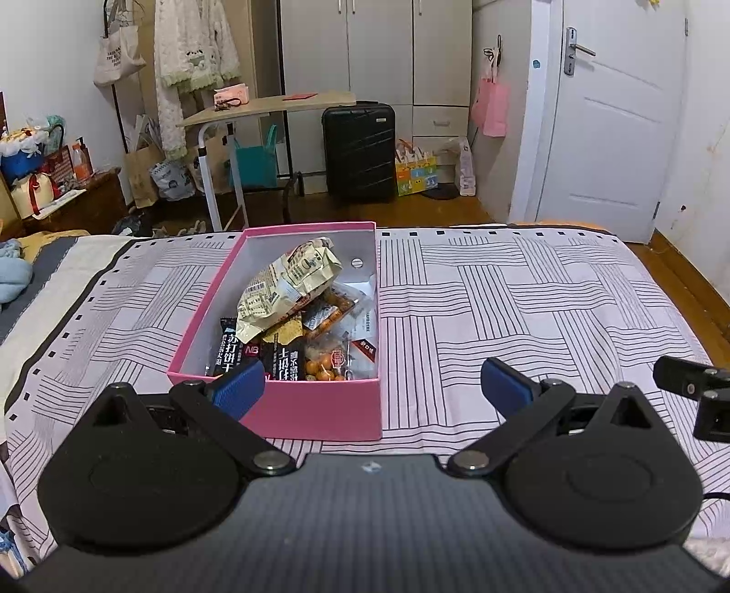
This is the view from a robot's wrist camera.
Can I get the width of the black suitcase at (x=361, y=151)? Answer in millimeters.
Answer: 358 mm
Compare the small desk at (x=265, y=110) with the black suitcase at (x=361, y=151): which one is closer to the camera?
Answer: The small desk, it seems.
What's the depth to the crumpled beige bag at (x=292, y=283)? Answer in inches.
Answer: 14.2 in, roughly.
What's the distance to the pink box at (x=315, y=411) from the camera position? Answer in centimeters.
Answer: About 29.3 cm.
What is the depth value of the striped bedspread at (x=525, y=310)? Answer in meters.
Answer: Looks like 0.482 m.
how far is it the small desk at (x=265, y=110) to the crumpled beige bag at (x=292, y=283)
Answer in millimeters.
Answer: The distance is about 803 mm.
